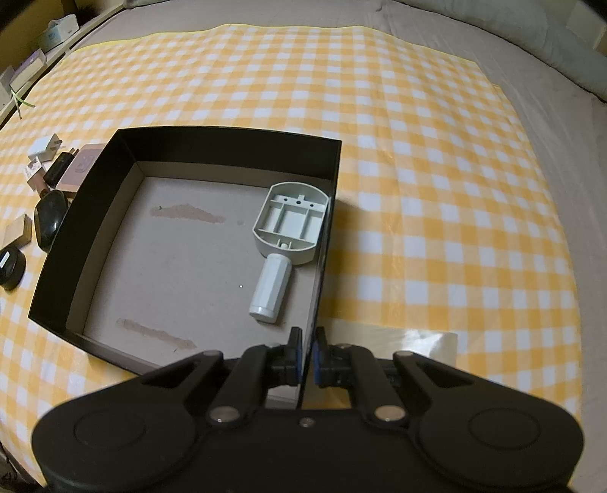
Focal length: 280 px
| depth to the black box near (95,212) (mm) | 186 |
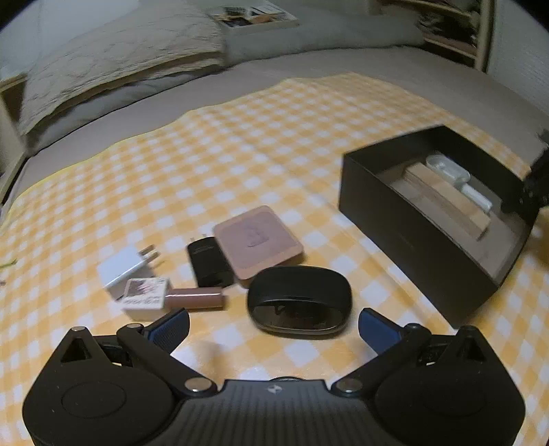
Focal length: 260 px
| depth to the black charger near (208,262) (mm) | 213 |
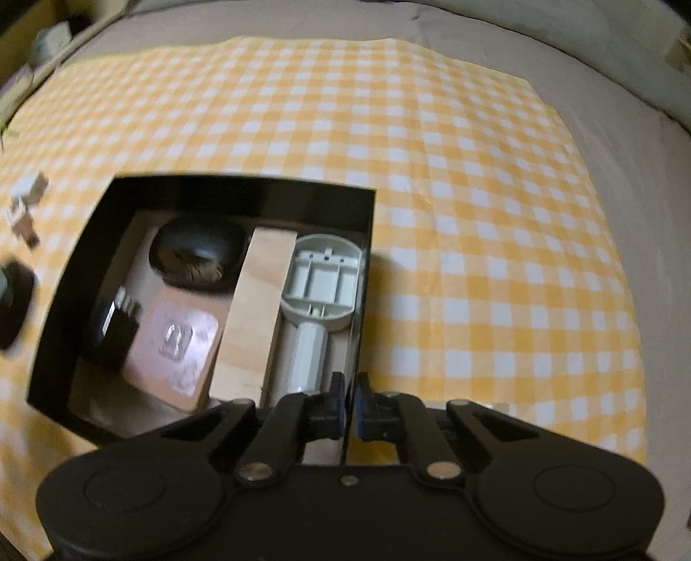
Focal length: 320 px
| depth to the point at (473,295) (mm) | 237 |
